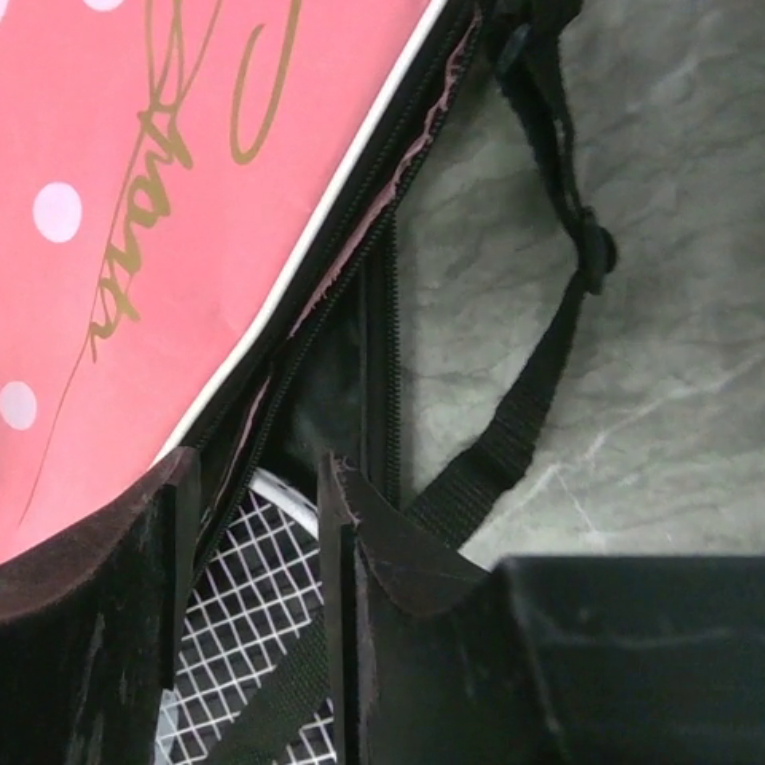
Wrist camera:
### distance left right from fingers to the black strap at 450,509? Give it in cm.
My estimate is 5 centimetres right.

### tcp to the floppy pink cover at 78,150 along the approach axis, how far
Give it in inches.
That'd be 4 inches.

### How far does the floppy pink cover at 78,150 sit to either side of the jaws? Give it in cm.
It comes to 5 centimetres left.

